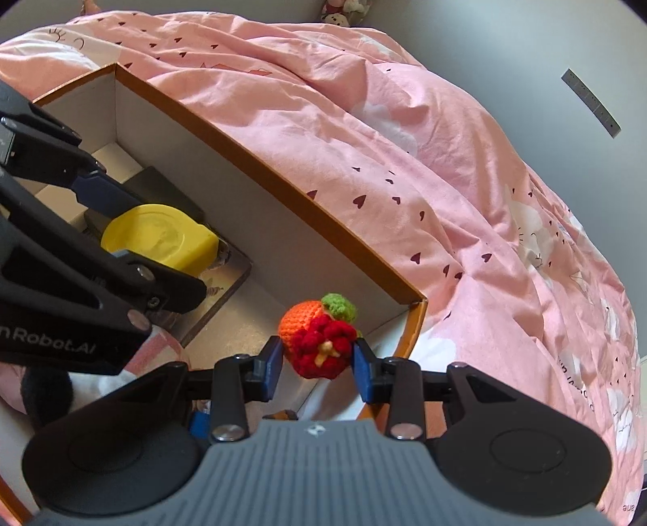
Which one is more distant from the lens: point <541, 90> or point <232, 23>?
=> point <541, 90>
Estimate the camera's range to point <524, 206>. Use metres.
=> 0.483
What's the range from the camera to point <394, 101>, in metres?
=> 0.428
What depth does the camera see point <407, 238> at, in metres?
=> 0.283
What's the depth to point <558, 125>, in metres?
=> 1.134
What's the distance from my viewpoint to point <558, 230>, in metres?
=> 0.501
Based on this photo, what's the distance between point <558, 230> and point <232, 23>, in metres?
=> 0.823
